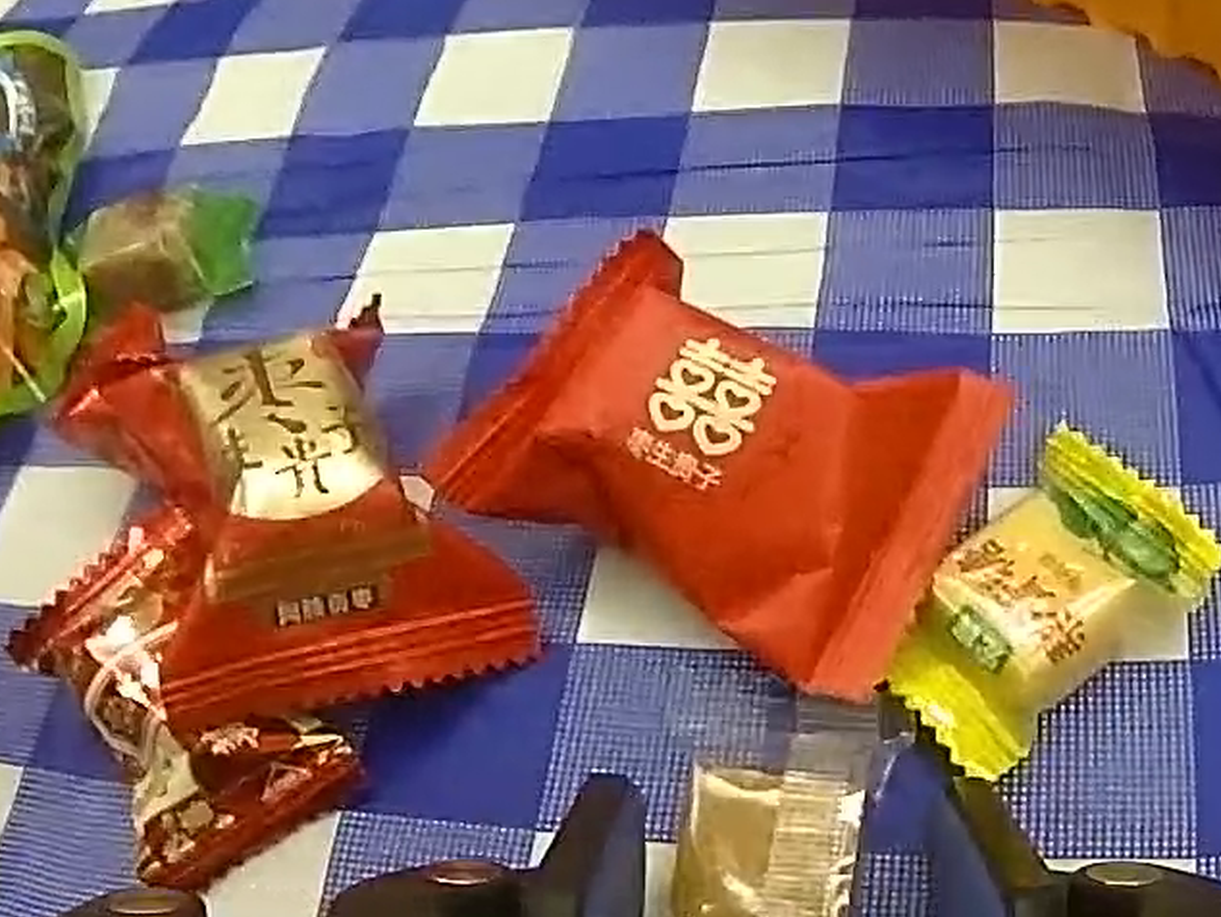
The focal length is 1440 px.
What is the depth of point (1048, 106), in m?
0.251
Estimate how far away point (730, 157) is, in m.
0.253
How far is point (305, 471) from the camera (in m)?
0.182
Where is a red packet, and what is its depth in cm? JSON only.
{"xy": [800, 501], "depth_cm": 18.2}
